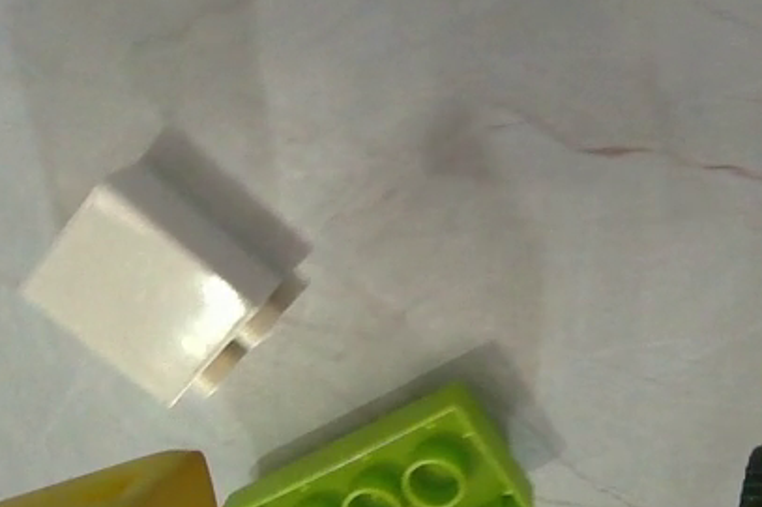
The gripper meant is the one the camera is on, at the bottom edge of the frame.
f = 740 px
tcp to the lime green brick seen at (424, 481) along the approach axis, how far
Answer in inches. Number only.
1.9
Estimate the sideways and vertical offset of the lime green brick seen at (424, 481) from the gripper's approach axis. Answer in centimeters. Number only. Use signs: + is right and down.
[-1.1, 5.0]
